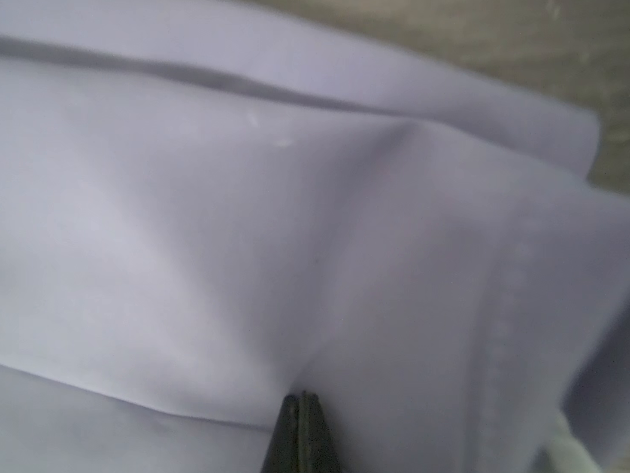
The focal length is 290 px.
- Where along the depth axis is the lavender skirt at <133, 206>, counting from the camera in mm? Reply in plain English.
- The distance between the lens and the lavender skirt at <133, 206> is 82mm.
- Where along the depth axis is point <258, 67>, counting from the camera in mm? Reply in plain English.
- The distance between the lens and point <258, 67> is 85mm.
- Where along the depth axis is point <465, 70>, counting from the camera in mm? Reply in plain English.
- The distance between the lens and point <465, 70> is 92mm.
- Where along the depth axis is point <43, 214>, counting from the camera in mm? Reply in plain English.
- The distance between the lens and point <43, 214> is 82mm.
